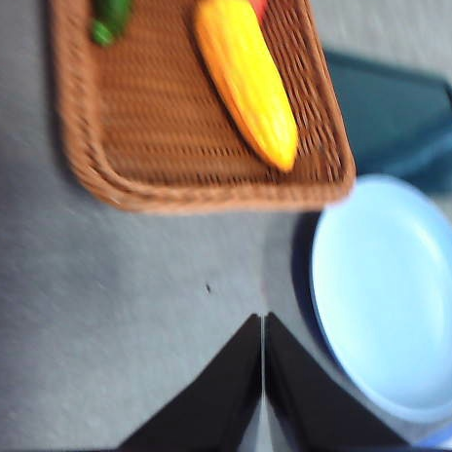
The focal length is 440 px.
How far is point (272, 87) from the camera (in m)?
0.324
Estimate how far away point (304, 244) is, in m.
0.364
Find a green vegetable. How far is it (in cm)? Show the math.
Location: (111, 8)
Edge pixels: (95, 14), (130, 15)
Apparent size = sqrt((130 - 95)^2 + (15 - 14)^2) = 35 px
Real size ≈ 2.2 cm
Depth = focal length * real size / apparent size = 440 * 2.2 / 35 = 27.7 cm
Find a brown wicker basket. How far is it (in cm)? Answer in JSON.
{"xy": [140, 170], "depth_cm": 29.5}
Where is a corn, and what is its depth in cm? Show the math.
Location: (247, 77)
Edge pixels: (220, 92), (277, 69)
Apparent size = sqrt((277 - 220)^2 + (92 - 69)^2) = 61 px
Real size ≈ 4.6 cm
Depth = focal length * real size / apparent size = 440 * 4.6 / 61 = 33.2 cm
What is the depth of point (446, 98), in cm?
56.3
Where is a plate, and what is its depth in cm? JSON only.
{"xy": [397, 296], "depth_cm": 39.9}
